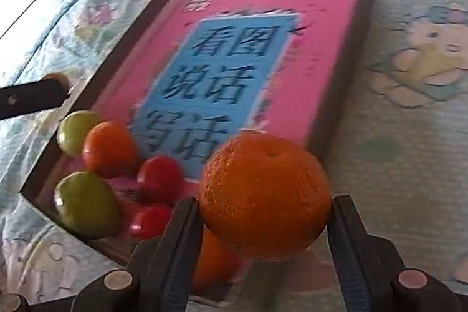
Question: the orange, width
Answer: about 3.9 cm

